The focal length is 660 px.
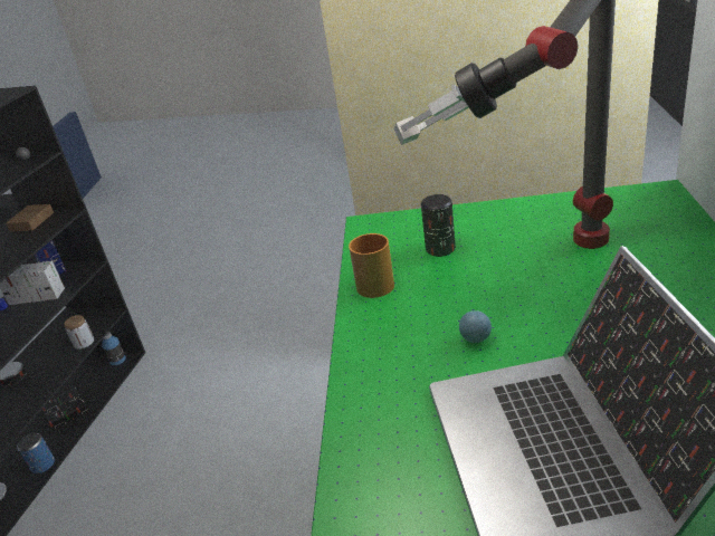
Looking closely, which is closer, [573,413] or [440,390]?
[573,413]

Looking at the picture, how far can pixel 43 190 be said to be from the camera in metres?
2.19

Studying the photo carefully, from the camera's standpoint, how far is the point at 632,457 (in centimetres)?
89.3

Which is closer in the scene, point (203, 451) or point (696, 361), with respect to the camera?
point (696, 361)

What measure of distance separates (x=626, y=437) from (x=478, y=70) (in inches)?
23.60

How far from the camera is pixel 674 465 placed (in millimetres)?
819

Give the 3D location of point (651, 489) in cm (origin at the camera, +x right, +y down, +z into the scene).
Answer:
(38.0, 28.6, 84.9)

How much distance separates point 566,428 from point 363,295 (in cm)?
51.1

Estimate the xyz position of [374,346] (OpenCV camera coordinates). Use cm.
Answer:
(3.2, 14.4, 120.3)

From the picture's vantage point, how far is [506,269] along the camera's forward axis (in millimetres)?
1349

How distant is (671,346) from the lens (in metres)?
0.86

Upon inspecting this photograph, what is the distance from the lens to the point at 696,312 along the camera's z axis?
1.15 m

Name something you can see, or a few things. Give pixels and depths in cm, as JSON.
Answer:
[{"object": "mug", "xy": [372, 265], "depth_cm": 129.1}, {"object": "ball", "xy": [475, 326], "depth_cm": 113.6}, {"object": "laptop", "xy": [592, 422], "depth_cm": 96.4}, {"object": "can", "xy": [438, 225], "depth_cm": 138.1}]

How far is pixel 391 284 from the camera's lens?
1.34 meters

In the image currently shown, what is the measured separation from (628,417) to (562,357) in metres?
0.19

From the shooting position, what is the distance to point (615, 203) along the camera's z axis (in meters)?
1.51

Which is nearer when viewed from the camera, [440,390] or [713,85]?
[440,390]

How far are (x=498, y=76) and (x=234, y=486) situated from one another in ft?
4.66
